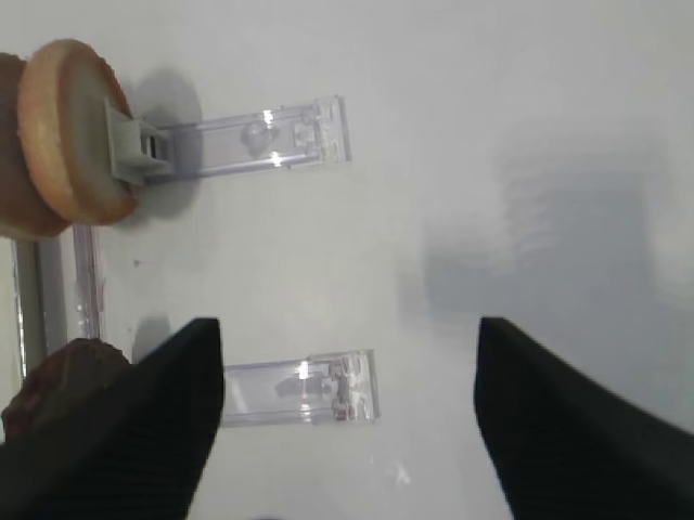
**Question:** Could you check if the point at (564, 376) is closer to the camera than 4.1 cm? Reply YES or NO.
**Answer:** NO

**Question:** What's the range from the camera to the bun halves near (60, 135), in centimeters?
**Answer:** Around 23.3 cm.

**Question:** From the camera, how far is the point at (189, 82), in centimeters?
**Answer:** It's 32.3 cm away.

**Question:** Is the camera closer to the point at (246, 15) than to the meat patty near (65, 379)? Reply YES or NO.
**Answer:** NO

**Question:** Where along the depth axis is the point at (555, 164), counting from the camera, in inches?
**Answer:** Around 11.3 in.

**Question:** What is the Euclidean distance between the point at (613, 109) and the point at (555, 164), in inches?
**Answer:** Roughly 1.6 in in a straight line.

